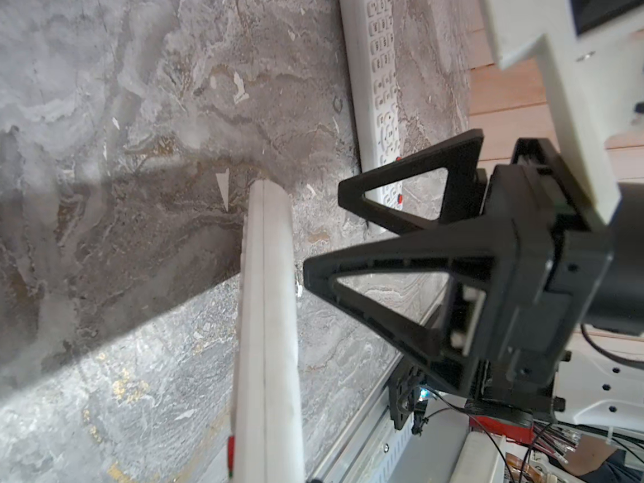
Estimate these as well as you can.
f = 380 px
Under 8cm from the camera, point (52, 273)? Answer yes or no.

No

Under 25cm from the camera, point (166, 364)? Answer yes or no.

Yes

Under 7cm from the camera, point (287, 269)? Answer yes or no.

No

Under 20cm from the camera, point (546, 408)? Answer yes or no.

No

Under 79cm from the camera, point (632, 386)? Answer yes or no.

Yes

Under 20cm from the camera, point (641, 84)? Answer yes or no.

Yes

Distance of point (41, 471) from the lens, in cm? Digits only.

11.7

